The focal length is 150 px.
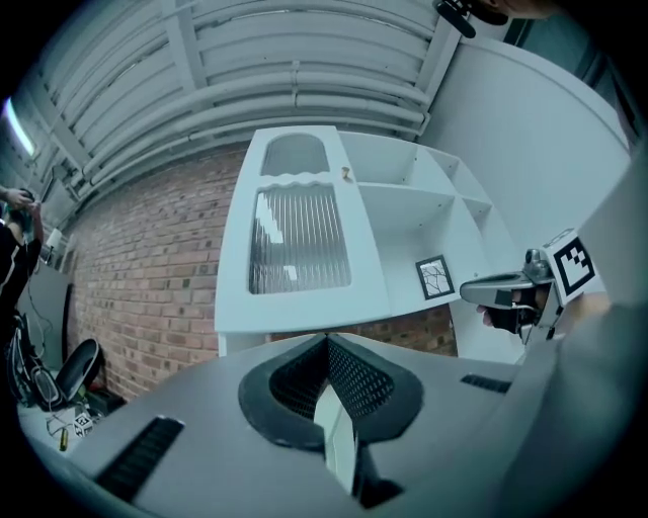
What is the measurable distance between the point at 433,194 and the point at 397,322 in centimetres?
47.8

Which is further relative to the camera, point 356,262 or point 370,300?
point 356,262

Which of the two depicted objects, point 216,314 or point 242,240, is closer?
point 216,314

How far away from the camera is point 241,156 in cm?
84.3

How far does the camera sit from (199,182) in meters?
0.729

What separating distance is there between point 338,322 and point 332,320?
1.0cm

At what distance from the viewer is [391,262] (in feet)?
1.843

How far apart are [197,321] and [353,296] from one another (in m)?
0.609

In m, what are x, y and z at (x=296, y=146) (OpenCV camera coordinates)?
(-0.094, -0.351, 0.413)

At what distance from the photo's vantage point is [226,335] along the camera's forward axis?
0.215 m

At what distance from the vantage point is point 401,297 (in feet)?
1.680

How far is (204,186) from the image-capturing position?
2.353ft

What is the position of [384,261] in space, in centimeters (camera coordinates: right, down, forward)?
(22.0, 1.4, 56.1)

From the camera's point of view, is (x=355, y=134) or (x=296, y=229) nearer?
(x=296, y=229)

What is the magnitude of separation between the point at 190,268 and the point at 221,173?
618 millimetres

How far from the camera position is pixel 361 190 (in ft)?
1.277

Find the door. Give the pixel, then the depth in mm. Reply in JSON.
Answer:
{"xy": [299, 238], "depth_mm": 290}

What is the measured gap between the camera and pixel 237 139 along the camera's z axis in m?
0.921
